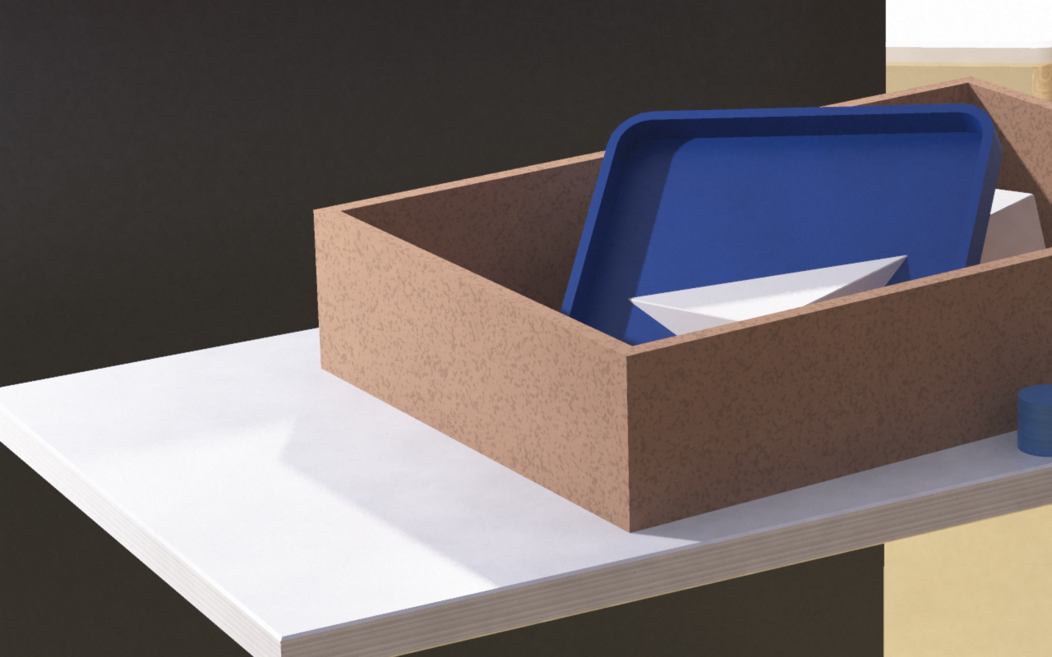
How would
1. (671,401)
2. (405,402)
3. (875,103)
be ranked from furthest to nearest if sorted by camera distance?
(875,103)
(405,402)
(671,401)

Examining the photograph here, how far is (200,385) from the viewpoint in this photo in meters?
2.72

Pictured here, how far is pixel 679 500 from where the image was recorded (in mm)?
2439

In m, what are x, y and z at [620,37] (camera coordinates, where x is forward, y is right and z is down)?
(3.188, 0.079, -0.245)

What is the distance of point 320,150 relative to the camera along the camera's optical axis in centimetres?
308.4

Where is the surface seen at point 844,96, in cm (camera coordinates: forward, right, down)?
(331.1, 27.9, -20.3)

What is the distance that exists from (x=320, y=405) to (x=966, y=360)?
1.507 ft

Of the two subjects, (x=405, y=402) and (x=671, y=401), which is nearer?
(x=671, y=401)

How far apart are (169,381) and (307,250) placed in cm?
39.8

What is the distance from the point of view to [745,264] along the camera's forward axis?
106.11 inches

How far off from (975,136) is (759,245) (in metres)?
0.17

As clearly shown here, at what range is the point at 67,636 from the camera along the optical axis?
10.161 feet

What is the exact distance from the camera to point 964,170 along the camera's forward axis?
8.783ft

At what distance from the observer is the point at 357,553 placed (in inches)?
94.65

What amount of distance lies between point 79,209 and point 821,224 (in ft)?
2.10

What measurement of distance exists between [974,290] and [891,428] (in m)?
0.11

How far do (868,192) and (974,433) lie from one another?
0.22 m

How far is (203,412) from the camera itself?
266.2 cm

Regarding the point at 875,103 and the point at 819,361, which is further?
the point at 875,103

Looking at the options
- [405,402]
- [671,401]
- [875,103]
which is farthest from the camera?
[875,103]

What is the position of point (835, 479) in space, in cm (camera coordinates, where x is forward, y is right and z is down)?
(250.5, 20.5, 10.0)

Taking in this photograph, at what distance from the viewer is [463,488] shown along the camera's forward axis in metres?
2.51
